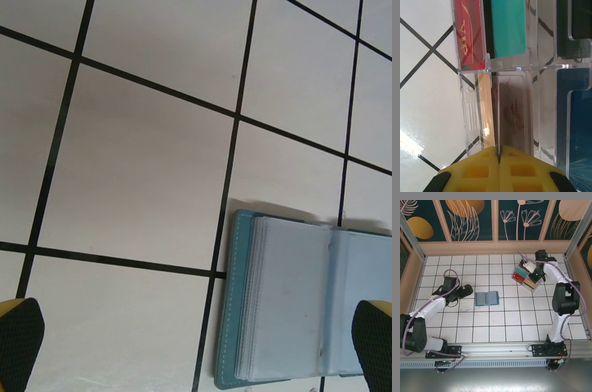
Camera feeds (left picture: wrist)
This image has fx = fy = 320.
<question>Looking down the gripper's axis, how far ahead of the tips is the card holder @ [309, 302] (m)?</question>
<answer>Roughly 0.086 m.</answer>
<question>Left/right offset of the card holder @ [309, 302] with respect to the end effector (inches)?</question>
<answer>Around 2.9 in to the right.</answer>
